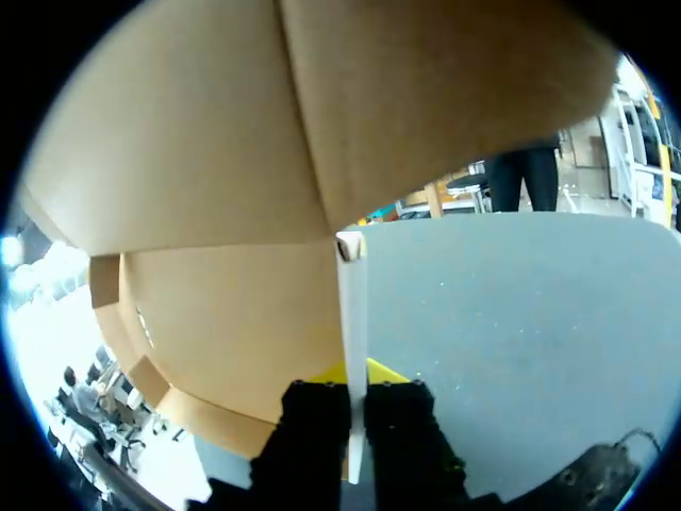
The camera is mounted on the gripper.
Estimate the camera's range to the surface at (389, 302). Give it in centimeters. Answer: About 32.3 centimeters.
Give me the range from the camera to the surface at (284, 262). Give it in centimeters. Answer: About 10.0 centimeters.
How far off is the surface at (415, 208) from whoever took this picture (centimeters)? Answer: About 287.7 centimeters.
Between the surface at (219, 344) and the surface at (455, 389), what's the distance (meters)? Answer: About 0.192 meters.
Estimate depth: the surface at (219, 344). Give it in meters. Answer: About 0.118 meters.
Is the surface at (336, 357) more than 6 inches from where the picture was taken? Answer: Nope.
